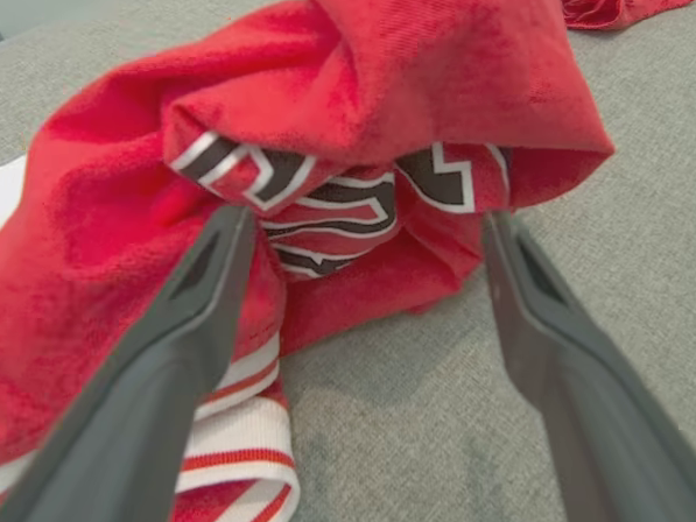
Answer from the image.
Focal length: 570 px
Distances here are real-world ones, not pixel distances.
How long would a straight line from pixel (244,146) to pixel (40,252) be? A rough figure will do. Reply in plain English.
Going straight from pixel (244,146) to pixel (40,252) covers 4cm.
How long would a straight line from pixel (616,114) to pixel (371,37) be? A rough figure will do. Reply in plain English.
Going straight from pixel (616,114) to pixel (371,37) covers 21cm.
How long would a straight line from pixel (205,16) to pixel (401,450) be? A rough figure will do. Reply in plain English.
Going straight from pixel (205,16) to pixel (401,450) covers 26cm.
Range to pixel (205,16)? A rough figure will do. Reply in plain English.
Seen from the camera, pixel (205,16) lies at a depth of 31cm.
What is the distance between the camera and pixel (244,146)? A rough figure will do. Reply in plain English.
From the viewpoint of this photo, pixel (244,146) is 11cm away.
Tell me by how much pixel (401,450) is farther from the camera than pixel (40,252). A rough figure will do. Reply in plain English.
Depth-wise, pixel (401,450) exceeds pixel (40,252) by 6cm.
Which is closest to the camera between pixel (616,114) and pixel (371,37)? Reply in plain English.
Of pixel (616,114) and pixel (371,37), the one in front from the camera's view is pixel (371,37).
